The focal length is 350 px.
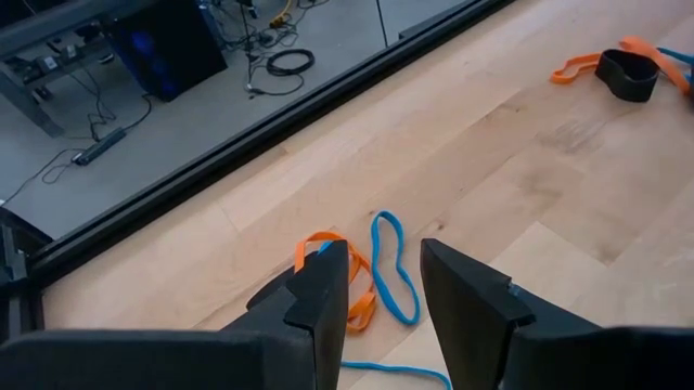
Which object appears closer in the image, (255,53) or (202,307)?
(202,307)

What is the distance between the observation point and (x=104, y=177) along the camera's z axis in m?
1.709

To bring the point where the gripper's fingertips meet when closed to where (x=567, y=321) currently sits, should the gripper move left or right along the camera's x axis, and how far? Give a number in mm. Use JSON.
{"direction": "right", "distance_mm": 27}

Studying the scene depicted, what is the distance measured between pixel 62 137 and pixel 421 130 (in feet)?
8.054

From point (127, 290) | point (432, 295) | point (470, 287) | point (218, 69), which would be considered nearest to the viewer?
point (470, 287)

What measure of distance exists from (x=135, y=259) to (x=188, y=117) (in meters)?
1.828

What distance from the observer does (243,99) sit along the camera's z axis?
1902 mm

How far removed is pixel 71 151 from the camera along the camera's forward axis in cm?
191.6

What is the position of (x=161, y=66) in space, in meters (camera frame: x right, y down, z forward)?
(-1.056, -0.739, 1.953)

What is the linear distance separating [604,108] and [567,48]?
9.7cm

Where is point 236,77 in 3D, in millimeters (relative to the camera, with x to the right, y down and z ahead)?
(-664, -713, 2062)

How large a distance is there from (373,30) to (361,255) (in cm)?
215.4

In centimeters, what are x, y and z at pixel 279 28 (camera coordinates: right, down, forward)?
(-47.5, -114.5, 235.7)

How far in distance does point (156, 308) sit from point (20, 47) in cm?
235.5

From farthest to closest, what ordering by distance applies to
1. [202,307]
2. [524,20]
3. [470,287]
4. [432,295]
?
[524,20]
[202,307]
[432,295]
[470,287]

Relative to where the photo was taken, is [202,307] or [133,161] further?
[133,161]

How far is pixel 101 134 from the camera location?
76.64 inches

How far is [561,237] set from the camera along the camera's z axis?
0.223 m

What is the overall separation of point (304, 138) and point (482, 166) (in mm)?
160

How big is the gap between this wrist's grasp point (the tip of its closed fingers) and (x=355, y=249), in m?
0.134

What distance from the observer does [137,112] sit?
6.674 feet

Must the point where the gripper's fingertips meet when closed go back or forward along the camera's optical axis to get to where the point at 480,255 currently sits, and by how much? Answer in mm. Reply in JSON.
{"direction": "forward", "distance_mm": 116}

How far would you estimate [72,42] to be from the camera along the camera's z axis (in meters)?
2.198

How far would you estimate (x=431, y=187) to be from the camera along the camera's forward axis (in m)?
0.267

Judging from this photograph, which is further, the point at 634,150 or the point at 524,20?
the point at 524,20

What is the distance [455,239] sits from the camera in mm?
236

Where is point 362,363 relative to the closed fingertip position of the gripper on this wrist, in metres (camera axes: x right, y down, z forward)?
(-0.003, 0.073, 0.086)
